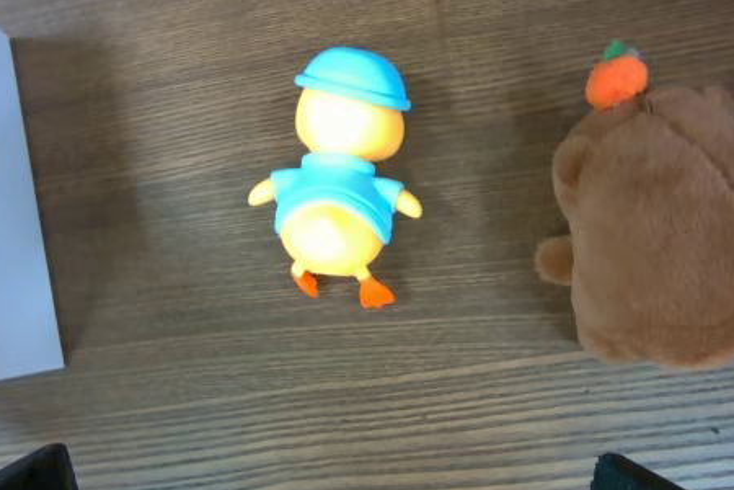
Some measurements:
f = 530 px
- To slide the brown plush toy away from the blue hat, which way do I push it, left or right, from the camera's view?
- Right
- Sweeping across the image from its right edge, which of the blue hat or the brown plush toy would the gripper draw level with first?
- The brown plush toy
